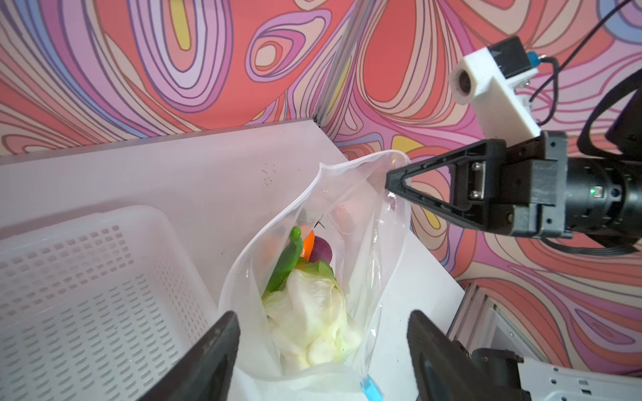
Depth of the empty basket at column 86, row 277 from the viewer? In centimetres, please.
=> 31 centimetres or so.
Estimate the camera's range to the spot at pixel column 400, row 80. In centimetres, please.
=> I'd estimate 63 centimetres.
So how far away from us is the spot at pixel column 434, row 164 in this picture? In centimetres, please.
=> Close to 19 centimetres.
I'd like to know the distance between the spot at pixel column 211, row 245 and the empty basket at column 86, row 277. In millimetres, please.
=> Looks like 164 millimetres.
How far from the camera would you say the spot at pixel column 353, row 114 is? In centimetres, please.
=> About 78 centimetres.
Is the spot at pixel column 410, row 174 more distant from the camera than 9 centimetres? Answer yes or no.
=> yes
